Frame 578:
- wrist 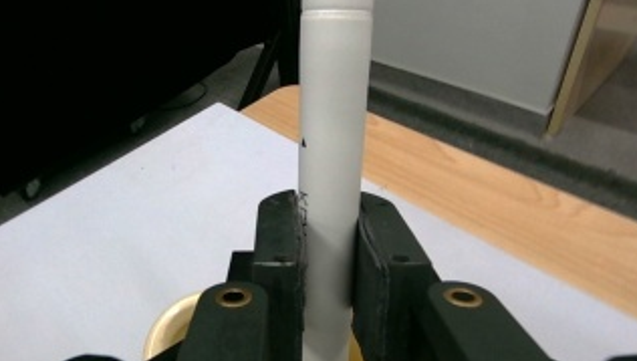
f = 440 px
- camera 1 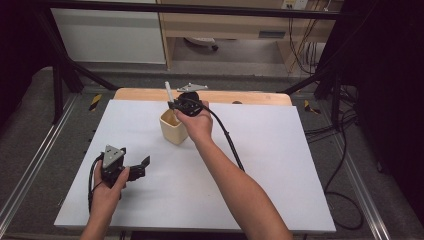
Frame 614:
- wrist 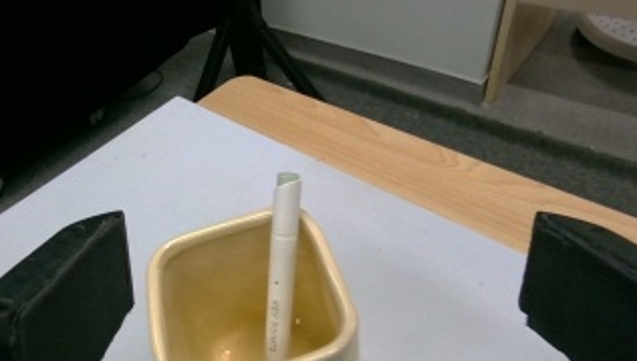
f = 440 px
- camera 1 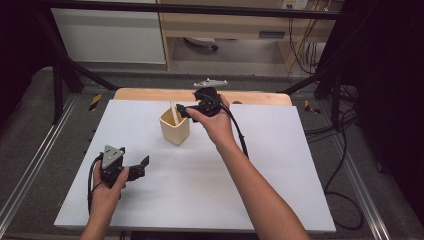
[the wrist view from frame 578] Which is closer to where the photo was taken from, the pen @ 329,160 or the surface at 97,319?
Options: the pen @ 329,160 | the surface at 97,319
the pen @ 329,160
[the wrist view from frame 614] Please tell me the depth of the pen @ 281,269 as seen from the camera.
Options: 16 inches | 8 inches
8 inches
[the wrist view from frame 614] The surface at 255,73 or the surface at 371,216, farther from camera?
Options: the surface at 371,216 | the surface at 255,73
the surface at 255,73
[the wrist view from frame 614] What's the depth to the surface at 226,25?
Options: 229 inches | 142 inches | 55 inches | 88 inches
55 inches
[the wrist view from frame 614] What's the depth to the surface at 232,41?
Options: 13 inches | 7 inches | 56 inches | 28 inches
56 inches
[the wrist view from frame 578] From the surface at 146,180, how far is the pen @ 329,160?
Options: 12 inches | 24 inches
12 inches
